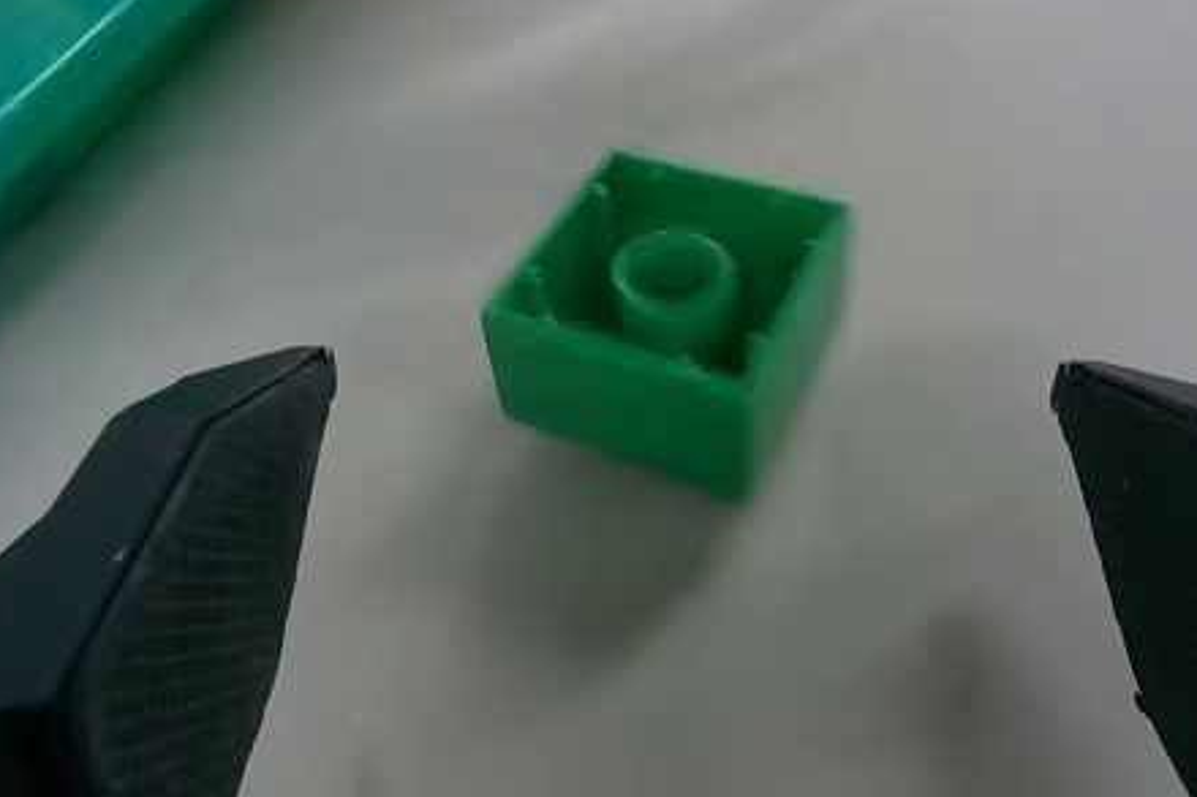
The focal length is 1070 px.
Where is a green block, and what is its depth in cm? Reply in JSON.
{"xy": [662, 327], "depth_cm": 12.1}
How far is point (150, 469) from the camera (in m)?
0.070
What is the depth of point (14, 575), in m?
0.062
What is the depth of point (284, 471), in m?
0.088
